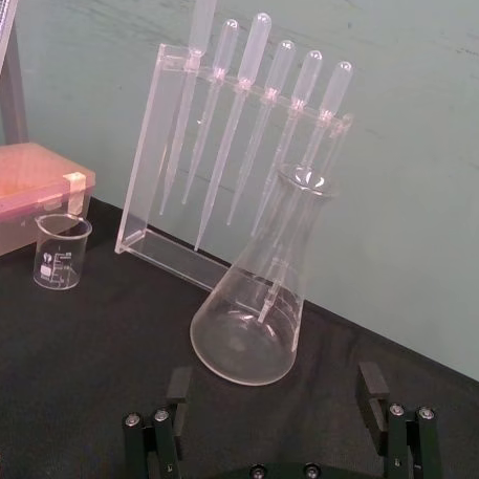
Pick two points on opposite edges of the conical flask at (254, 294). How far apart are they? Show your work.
True size ~ 15.7 cm
Endpoints: (233, 381), (286, 165)
Size in pixels = sqrt((286 - 233)**2 + (381 - 165)**2) = 222 px
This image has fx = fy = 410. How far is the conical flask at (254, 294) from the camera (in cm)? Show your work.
Depth = focal length * true size / size in pixels = 410 * 15.7 / 222 = 29.0 cm
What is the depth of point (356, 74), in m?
0.571
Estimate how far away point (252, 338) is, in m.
0.300
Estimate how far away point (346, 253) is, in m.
0.650
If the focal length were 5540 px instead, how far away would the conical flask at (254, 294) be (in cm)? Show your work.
Depth = focal length * true size / size in pixels = 5540 * 15.7 / 222 = 391.8 cm
